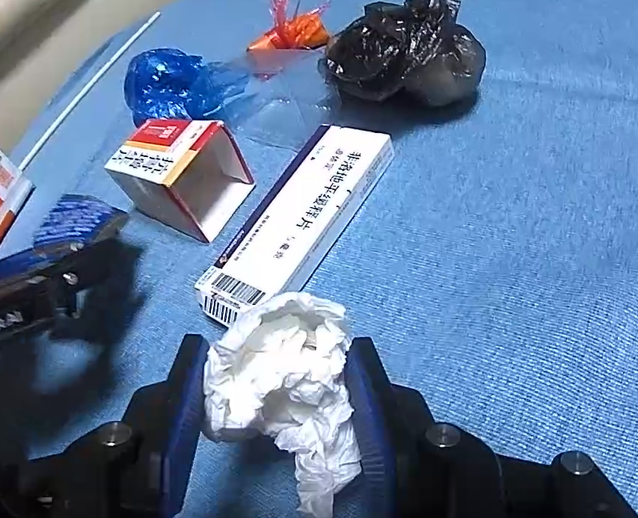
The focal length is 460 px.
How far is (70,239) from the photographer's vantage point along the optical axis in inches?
8.84

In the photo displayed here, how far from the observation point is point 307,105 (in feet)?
0.98

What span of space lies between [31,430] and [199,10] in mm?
583

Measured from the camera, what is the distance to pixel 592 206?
0.569ft

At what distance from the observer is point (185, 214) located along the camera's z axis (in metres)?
0.24

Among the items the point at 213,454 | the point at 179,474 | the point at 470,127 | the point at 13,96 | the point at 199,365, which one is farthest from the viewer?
the point at 13,96

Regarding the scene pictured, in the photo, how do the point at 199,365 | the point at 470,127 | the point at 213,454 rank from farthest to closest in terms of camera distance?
the point at 470,127
the point at 213,454
the point at 199,365

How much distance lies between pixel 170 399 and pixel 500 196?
0.17 meters

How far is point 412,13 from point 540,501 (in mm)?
227

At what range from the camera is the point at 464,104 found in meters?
0.24

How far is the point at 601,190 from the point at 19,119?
743 millimetres

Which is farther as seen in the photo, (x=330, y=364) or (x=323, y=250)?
(x=323, y=250)

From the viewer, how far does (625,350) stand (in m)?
0.14

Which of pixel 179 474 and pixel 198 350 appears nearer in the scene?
pixel 179 474

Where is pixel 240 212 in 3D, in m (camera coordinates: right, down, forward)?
(-0.045, -0.026, 0.260)

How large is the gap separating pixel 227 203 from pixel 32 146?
431 mm

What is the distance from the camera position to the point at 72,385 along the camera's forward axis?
22.7 cm

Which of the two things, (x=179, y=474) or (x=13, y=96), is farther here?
(x=13, y=96)

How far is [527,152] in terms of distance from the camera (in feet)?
0.67

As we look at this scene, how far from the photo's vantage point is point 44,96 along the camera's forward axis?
0.60 metres

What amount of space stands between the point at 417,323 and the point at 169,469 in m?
0.12

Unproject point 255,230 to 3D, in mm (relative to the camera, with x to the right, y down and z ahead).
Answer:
(-31, -14, 221)

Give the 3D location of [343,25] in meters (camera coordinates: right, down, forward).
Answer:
(0.025, -0.200, 0.359)
